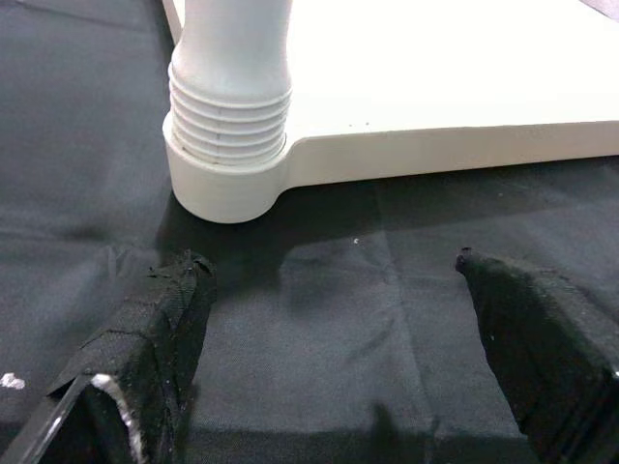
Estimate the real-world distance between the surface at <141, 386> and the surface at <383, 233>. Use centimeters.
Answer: 15.1 cm.
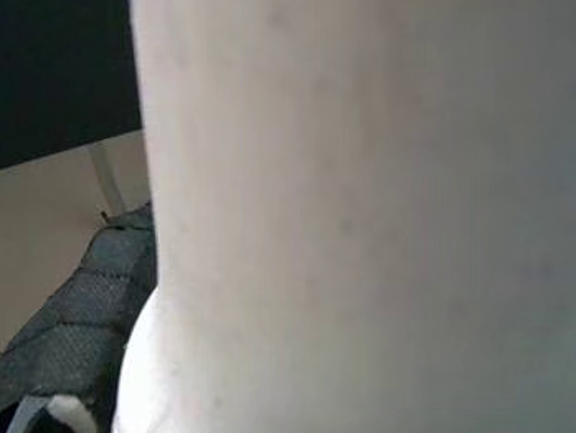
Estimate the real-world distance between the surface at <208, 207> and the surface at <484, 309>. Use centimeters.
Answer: 2.3 cm.
